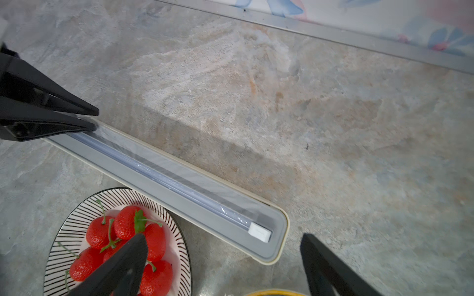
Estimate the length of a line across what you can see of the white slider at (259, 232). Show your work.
True span: about 2.1 cm
Edge pixels: (249, 227), (269, 237)
Span in the image = sqrt((269 - 249)^2 + (237 - 227)^2) = 22 px
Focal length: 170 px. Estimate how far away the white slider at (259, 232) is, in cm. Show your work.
Depth = focal length * true span / span in the image = 170 * 2.1 / 22 = 16.2 cm
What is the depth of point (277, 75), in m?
0.26
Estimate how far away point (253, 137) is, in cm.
24.9
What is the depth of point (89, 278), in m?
0.07
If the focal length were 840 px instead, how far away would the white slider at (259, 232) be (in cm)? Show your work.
Depth = focal length * true span / span in the image = 840 * 2.1 / 22 = 80.2 cm
